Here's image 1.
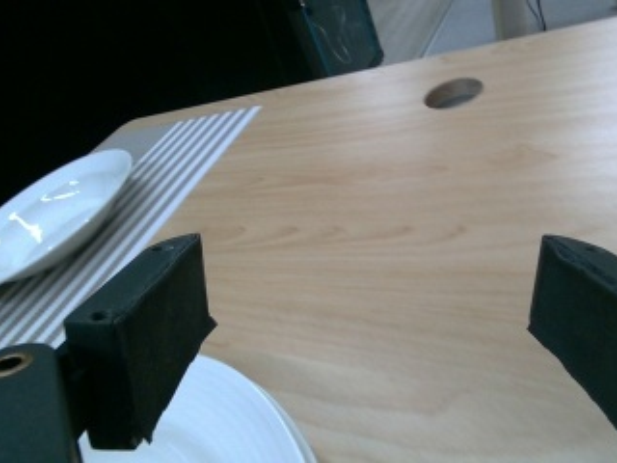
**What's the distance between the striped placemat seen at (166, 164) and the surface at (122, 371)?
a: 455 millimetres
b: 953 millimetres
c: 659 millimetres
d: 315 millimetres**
a

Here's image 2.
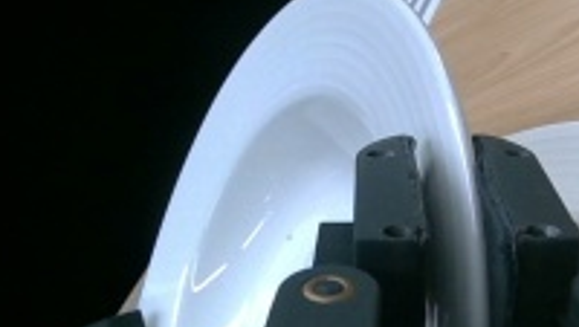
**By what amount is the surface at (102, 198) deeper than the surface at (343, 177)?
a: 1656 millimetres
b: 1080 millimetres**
b

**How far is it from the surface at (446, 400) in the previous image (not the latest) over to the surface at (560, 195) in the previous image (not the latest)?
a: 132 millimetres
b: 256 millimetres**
a

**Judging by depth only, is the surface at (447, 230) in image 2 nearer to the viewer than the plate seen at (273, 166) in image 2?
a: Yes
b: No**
a

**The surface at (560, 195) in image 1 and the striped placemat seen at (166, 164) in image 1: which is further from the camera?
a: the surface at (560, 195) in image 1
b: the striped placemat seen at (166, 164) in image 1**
b

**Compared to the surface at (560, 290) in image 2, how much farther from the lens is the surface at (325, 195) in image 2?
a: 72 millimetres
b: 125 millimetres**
b

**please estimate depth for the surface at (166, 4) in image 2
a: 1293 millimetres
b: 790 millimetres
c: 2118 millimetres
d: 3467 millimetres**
a

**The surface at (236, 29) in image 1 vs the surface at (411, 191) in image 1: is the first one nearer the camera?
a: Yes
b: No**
b

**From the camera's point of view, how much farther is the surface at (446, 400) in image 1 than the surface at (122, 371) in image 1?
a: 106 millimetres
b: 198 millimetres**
a

